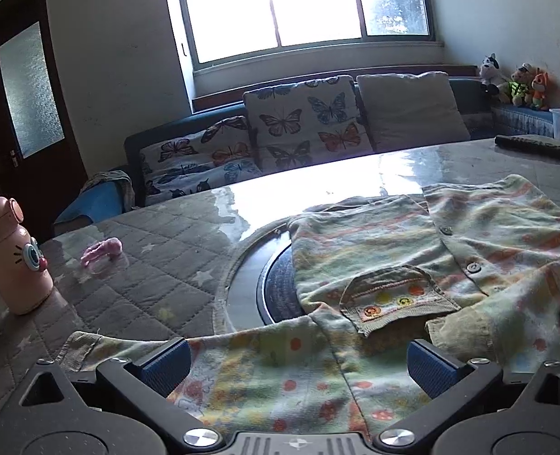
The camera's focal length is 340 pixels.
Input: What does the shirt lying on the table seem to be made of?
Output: Thin woven fabric
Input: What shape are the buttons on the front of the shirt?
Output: The buttons are round.
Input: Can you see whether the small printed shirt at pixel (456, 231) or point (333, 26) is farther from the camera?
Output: point (333, 26)
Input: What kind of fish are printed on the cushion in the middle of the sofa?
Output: They're butterflies, not fish.
